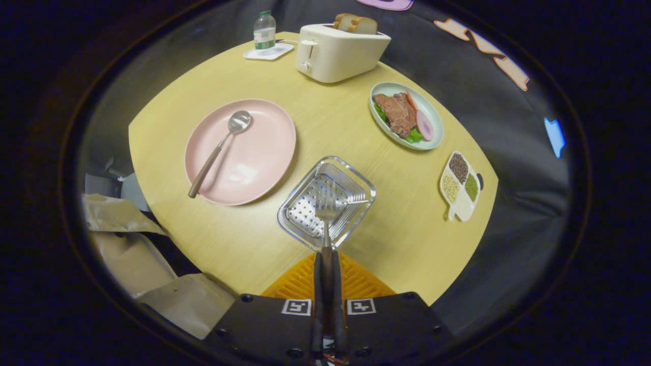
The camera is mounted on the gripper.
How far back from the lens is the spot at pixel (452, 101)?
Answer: The depth is 40.1cm.
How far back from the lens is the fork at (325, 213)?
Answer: The depth is 19.3cm.
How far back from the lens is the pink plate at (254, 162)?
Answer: The depth is 26.0cm.
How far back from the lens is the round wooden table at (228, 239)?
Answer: The depth is 24.4cm.
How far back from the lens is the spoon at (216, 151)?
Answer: The depth is 22.9cm.
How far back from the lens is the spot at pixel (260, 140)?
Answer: The depth is 26.5cm.
